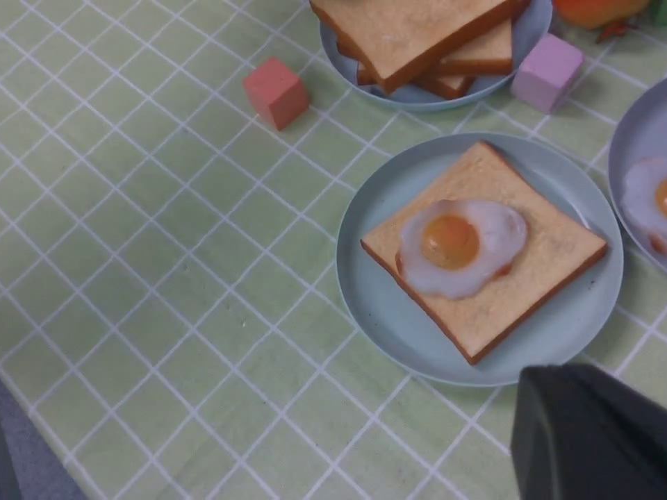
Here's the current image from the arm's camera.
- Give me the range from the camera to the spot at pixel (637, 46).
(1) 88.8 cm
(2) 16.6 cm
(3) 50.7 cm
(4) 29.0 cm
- (3)
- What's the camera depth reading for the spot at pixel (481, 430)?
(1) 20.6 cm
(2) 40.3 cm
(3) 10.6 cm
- (2)
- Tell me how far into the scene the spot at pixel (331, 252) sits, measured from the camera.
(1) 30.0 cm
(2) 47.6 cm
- (2)
